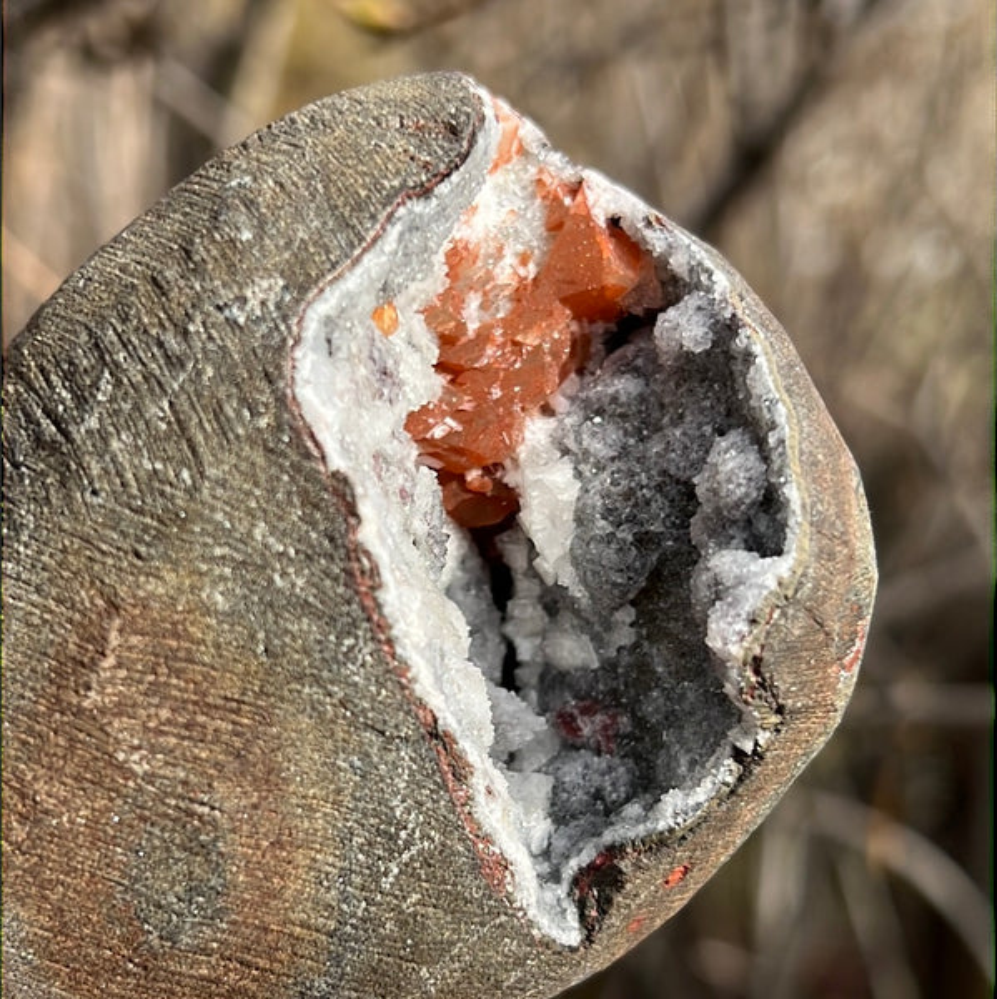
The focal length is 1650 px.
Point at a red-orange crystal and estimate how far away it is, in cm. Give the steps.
Pixel: (518, 338)
Edge pixels: (445, 505), (585, 188)
Size in pixels = sqrt((585 - 445)^2 + (505 - 188)^2) = 347 px
Actual size: about 2.5 cm
Depth = focal length * actual size / size in pixels = 1650 * 2.5 / 347 = 11.9 cm
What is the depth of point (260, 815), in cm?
10.7
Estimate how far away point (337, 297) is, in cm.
10.4
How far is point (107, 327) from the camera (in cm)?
10.6
